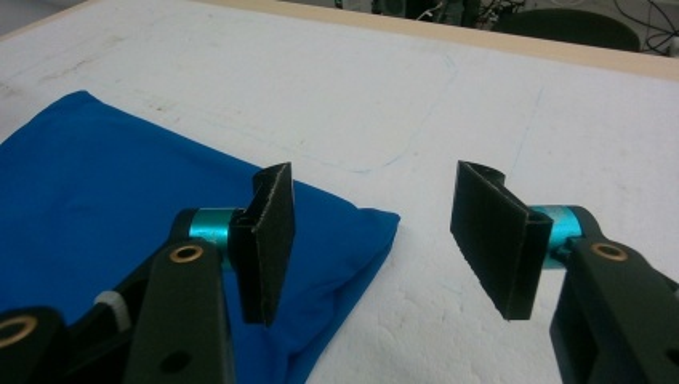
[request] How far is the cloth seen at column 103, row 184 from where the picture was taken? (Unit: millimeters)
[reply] roughly 256 mm
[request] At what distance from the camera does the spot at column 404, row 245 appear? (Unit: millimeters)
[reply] roughly 199 mm
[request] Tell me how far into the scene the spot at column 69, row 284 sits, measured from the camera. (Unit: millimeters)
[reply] roughly 203 mm
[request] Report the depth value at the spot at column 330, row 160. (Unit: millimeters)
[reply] roughly 253 mm
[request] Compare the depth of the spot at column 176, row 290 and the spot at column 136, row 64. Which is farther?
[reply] the spot at column 136, row 64
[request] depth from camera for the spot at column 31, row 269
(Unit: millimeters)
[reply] roughly 213 mm
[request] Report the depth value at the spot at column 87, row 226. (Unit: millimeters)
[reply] roughly 231 mm
